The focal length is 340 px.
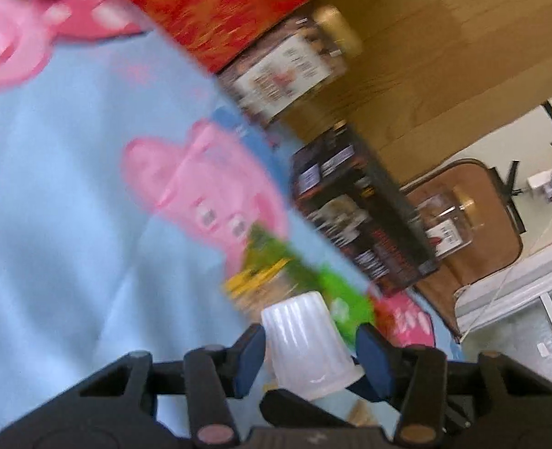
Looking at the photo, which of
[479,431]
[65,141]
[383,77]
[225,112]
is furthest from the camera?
[383,77]

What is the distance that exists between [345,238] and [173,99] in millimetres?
223

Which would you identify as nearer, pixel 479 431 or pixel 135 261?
pixel 479 431

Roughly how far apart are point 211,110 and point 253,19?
0.367ft

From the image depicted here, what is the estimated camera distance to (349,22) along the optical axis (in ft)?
1.374

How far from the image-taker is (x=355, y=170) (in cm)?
31.3

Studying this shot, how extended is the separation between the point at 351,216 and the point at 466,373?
27.2cm

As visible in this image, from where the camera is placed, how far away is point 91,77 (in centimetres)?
19.8

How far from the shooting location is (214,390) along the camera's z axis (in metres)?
0.074

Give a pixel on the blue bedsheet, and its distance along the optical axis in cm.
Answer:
(55,211), 13.9 cm

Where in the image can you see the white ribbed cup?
(308, 345)

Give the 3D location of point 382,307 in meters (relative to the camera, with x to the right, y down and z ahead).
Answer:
(0.125, 0.097, 0.381)

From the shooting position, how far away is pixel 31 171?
135 millimetres

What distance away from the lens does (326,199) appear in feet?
1.096

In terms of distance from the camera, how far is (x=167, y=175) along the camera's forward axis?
21.8 centimetres

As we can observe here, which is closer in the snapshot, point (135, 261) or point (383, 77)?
point (135, 261)

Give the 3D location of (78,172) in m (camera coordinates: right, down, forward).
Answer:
(-0.106, -0.029, 0.159)

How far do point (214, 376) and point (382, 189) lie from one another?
280mm

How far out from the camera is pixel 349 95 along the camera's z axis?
1.629 ft
